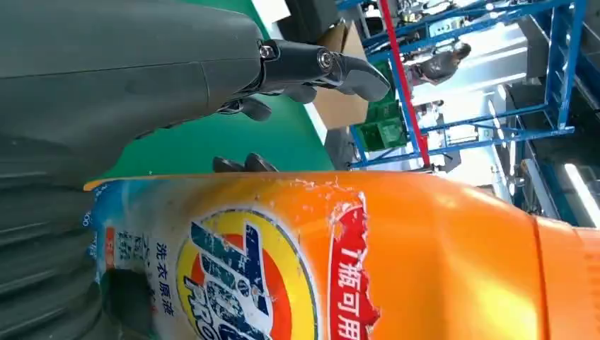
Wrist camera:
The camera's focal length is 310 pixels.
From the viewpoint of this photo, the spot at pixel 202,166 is 18.3 in away.
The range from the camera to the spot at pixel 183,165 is 17.0 in.
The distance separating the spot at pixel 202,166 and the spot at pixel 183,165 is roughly 1.5 in.
